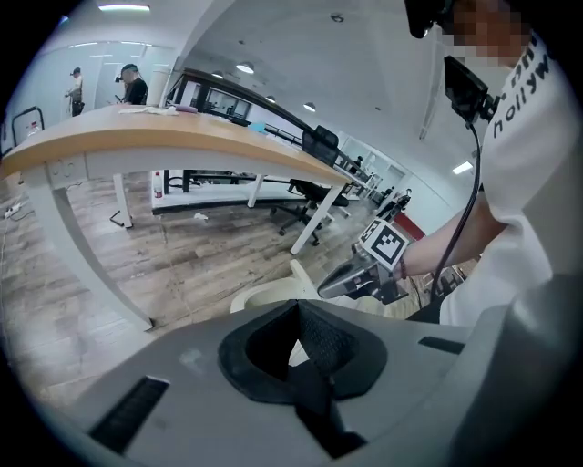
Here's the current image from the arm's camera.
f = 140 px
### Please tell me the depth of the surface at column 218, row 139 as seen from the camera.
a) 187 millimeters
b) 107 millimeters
a) 187 millimeters

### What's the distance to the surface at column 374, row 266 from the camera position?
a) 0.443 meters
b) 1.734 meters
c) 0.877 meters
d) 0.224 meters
d) 0.224 meters

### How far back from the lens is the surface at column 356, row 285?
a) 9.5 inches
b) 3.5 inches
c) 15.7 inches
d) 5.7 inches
a) 9.5 inches

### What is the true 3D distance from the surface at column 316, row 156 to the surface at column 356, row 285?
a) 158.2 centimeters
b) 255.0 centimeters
a) 158.2 centimeters

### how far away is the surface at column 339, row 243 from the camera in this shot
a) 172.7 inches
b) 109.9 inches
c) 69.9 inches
c) 69.9 inches

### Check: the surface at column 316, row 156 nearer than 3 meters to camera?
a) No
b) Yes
b) Yes

